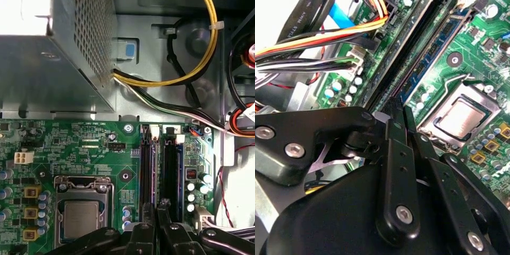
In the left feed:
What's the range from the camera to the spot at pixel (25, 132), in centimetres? It's roughly 19.3 cm from the lens.
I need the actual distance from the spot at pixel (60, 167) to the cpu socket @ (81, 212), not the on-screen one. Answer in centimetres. About 4.4 cm.
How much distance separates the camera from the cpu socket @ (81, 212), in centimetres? Maybe 18.5 cm.
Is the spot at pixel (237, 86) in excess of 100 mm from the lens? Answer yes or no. Yes
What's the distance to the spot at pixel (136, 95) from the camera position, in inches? It's 7.4 in away.
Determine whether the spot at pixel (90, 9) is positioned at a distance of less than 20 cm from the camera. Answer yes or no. Yes
